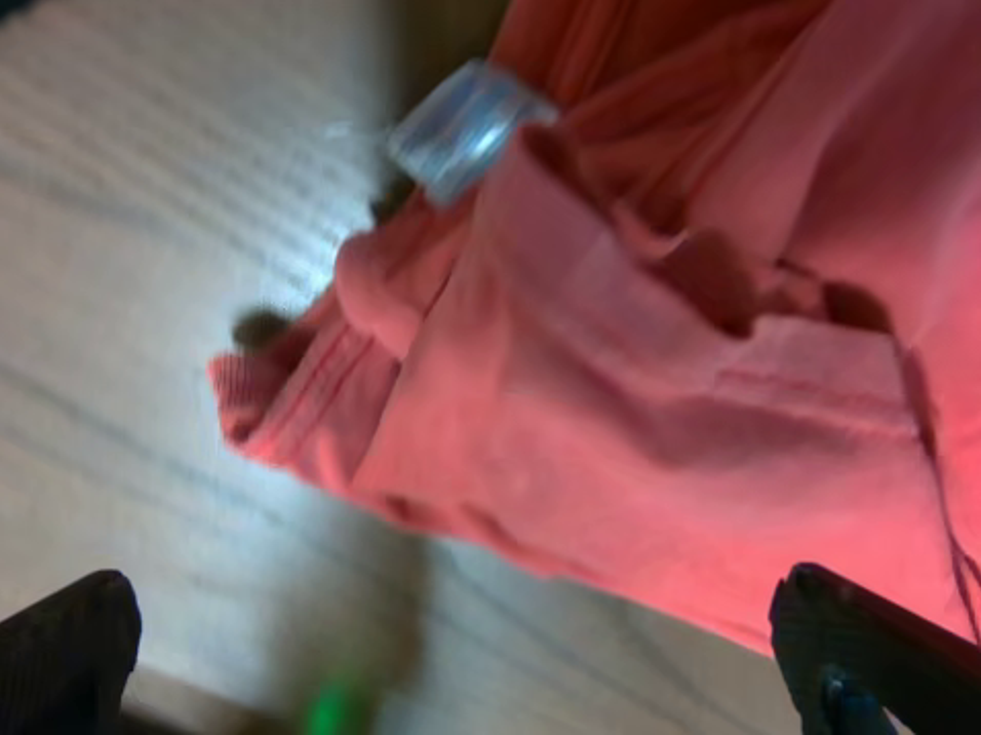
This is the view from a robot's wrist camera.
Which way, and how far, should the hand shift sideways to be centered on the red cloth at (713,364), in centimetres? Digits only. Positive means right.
5
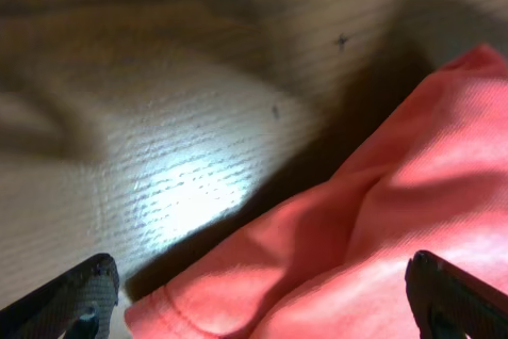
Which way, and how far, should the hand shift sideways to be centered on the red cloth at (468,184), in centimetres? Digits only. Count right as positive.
8
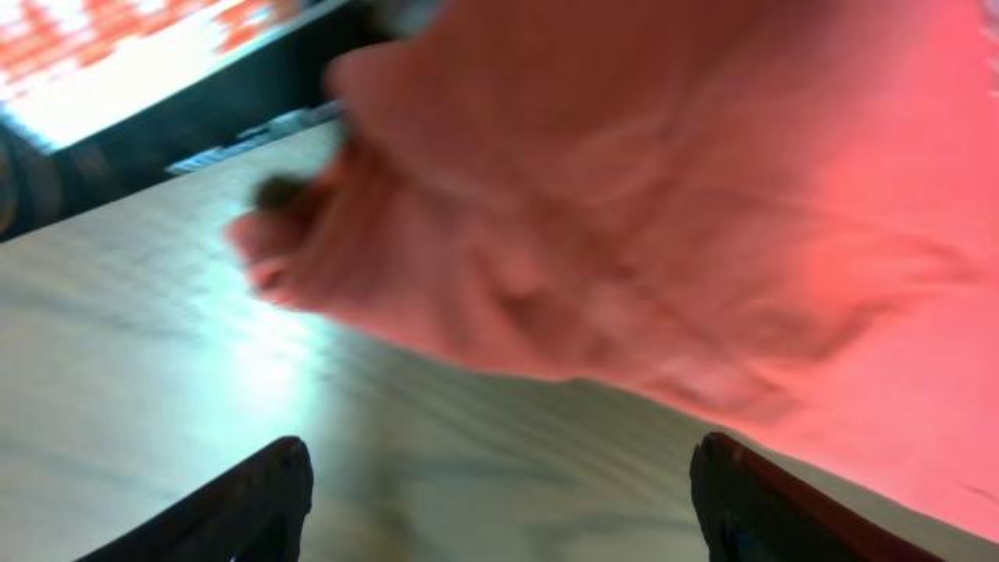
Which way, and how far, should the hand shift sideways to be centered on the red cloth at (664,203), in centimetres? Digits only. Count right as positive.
5
